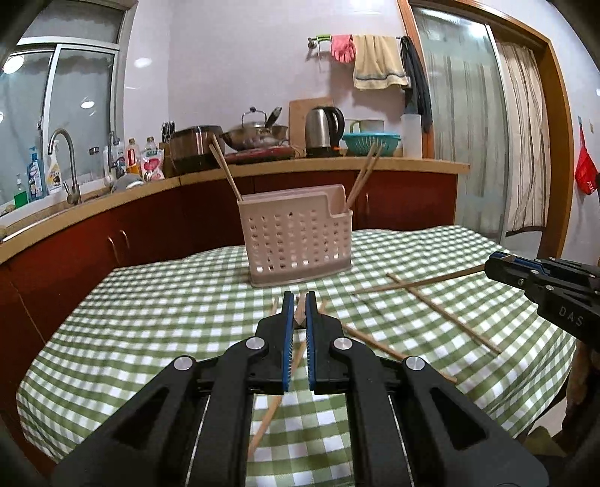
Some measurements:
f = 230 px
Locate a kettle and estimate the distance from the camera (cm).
(324, 129), 88 centimetres
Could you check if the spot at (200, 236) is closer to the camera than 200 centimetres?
Yep
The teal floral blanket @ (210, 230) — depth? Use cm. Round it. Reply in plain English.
I don't see a teal floral blanket.
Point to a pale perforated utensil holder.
(298, 240)
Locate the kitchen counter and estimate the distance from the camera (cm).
(338, 165), 72 centimetres
